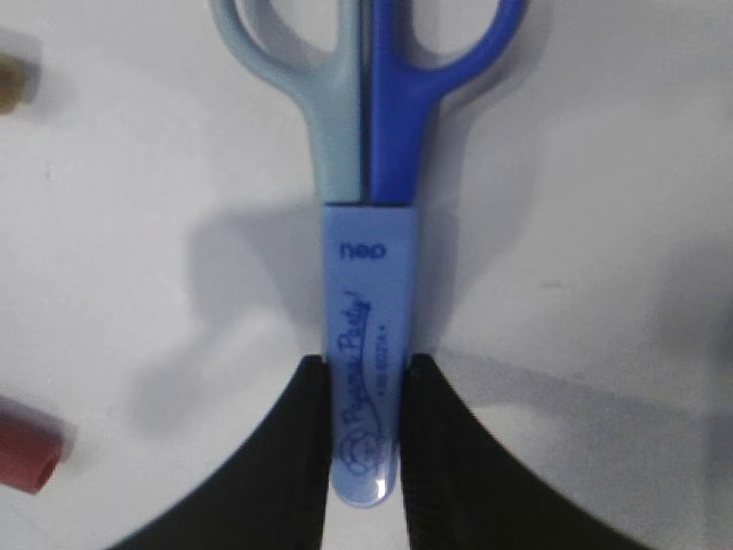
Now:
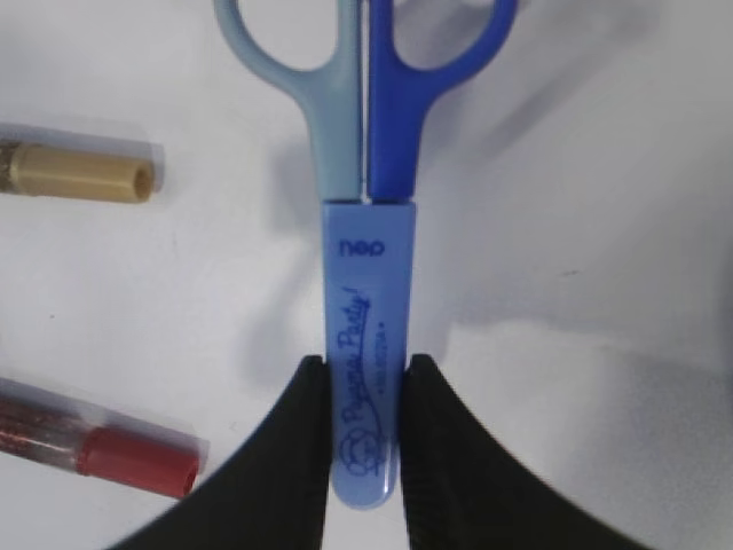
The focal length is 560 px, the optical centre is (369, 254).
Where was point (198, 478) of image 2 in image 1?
[61, 468]
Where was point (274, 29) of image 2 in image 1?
out of view
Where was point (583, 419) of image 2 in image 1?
[534, 453]
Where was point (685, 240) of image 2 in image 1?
[694, 264]
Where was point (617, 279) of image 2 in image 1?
[605, 299]
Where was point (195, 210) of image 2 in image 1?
[81, 135]
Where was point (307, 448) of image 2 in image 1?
on the gripper
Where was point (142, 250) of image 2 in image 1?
[5, 178]
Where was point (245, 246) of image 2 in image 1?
[145, 194]
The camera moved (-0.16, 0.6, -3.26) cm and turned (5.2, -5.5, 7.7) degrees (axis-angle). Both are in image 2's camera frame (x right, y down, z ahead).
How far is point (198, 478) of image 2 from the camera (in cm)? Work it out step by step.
Match in image 1: (61, 468)
Lens distortion: small
Corrected for the turn = (61, 468) rotated by (-5.2, 5.5, -7.7) degrees = (150, 554)
Shift in y = 554 - 478 = 76 px
Pixels from centre = 554 - 254 = 300 px
Depth = (focal length * move down - pixels from centre * move ahead) / shift = (560 * 0.6 - 300 * (-3.26)) / 76 = (336 - (-978)) / 76 = 1314 / 76 = 17.3 cm
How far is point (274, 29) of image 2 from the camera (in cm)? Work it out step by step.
Match in image 1: out of view, so can't triangulate
Depth by eye: about 14.0 cm
